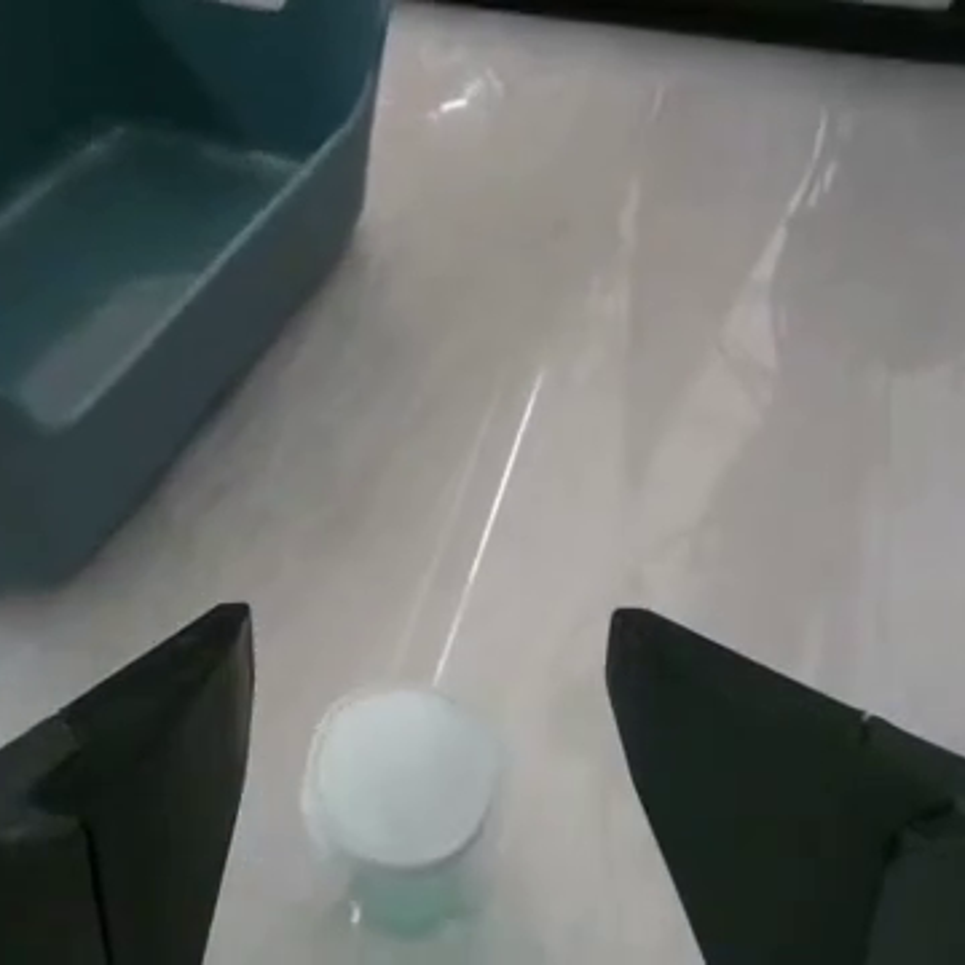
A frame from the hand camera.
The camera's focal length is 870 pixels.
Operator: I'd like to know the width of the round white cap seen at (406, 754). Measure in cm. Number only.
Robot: 2.5
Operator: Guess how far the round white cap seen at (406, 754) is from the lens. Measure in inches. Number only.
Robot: 4.6
